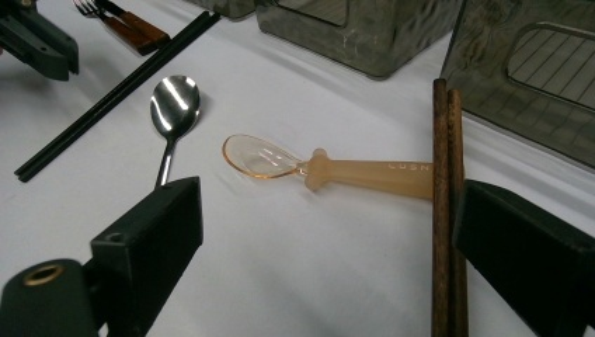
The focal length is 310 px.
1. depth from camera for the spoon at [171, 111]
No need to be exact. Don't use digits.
twenty-one centimetres
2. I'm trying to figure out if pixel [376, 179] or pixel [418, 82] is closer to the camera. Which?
pixel [376, 179]
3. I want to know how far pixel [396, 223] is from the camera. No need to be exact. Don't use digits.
fifteen centimetres
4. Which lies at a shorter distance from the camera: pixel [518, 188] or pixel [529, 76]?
pixel [518, 188]
